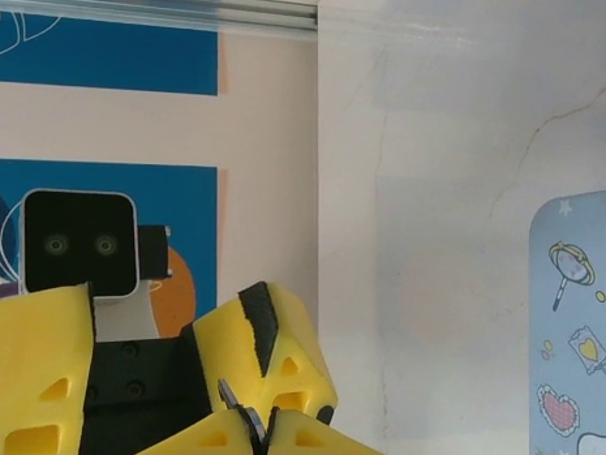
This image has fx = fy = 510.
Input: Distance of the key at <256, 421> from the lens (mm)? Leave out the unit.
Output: 84
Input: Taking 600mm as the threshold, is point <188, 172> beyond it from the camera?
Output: yes
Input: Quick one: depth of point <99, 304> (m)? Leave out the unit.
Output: 0.195
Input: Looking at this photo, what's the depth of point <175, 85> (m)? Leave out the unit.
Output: 0.751
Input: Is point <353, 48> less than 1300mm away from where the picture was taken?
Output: yes
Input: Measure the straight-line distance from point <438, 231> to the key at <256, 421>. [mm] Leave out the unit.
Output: 356
